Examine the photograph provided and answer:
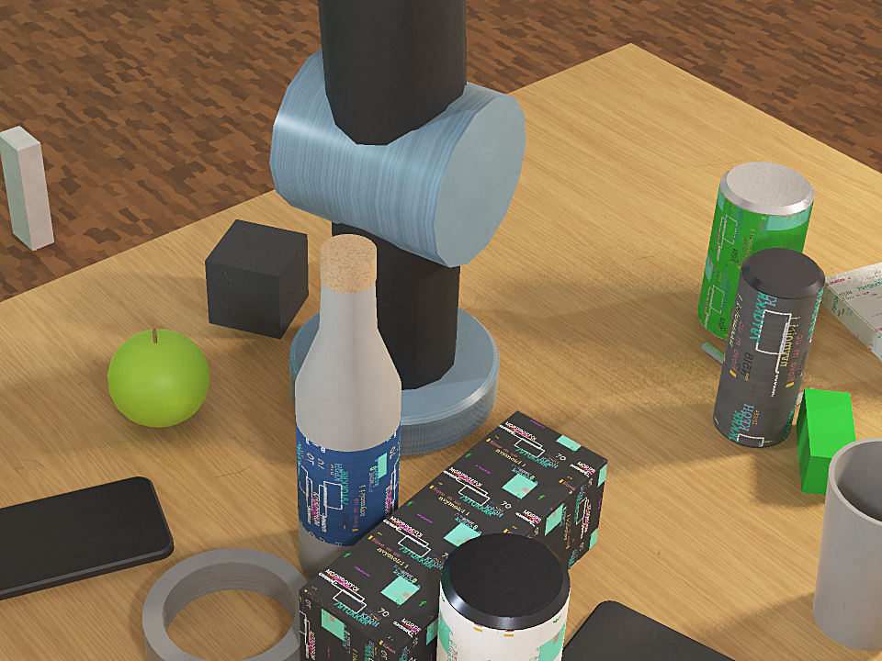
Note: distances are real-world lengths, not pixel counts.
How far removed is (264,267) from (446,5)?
302 mm

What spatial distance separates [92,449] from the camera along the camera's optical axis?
1.034 meters

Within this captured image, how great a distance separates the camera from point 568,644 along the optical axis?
90.8 centimetres

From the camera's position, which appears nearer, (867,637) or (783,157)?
(867,637)

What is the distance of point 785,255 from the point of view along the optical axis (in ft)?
3.298

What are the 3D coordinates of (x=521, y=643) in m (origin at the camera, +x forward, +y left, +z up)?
(0.778, -0.040, -0.155)

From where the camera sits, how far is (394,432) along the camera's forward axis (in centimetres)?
88.6

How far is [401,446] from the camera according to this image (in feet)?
3.376

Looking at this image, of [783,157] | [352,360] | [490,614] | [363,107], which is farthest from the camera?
[783,157]

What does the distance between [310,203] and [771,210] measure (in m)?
0.325

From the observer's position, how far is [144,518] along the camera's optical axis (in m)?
0.974

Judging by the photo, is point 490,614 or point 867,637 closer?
point 490,614

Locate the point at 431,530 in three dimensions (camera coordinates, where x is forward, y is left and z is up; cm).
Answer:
(88.5, 0.5, -11.3)

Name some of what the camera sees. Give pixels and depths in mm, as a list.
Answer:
- block (821,434): 1023 mm
- box (417,538): 879 mm

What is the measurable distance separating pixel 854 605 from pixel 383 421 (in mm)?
291

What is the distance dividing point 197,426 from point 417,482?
156 millimetres

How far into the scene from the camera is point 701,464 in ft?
3.428

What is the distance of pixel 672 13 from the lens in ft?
11.728
